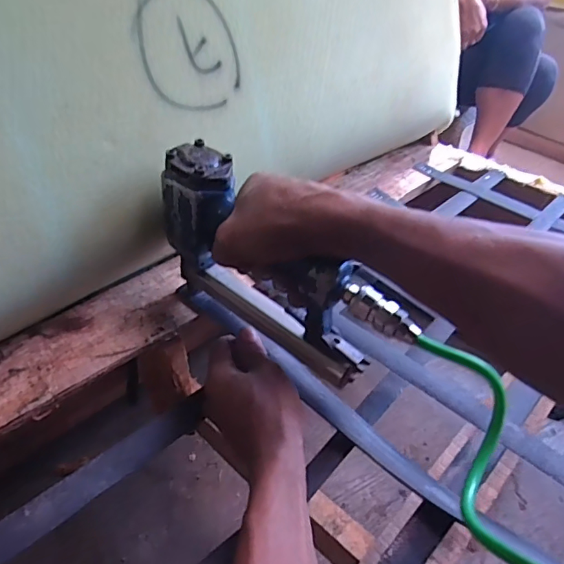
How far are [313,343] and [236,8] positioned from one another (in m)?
0.296

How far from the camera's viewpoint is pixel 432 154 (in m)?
0.746

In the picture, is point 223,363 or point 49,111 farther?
point 223,363

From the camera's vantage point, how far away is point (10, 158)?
0.335 metres

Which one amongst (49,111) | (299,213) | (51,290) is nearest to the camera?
(299,213)

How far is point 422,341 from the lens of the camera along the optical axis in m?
0.330

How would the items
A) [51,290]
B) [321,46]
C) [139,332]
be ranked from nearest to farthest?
[51,290]
[139,332]
[321,46]

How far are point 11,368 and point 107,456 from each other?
0.110 metres

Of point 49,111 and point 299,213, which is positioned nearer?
point 299,213

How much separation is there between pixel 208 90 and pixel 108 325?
8.91 inches

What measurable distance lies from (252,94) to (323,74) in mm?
101

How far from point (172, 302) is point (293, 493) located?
0.214 m

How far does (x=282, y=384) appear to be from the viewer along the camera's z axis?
15.41 inches

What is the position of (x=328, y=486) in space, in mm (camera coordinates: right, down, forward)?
(63, 275, 662)

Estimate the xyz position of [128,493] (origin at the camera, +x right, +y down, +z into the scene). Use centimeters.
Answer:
(-19.8, 27.3, 63.3)

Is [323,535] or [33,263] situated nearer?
[33,263]

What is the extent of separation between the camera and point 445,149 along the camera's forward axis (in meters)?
0.763

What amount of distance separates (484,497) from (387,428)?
11.46 inches

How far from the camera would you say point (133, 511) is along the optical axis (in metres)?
0.620

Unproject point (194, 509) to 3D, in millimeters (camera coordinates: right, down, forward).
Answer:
(-113, 293, 631)

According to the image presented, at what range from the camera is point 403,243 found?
0.271m

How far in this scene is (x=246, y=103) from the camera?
0.457 meters

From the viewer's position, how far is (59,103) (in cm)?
34.9
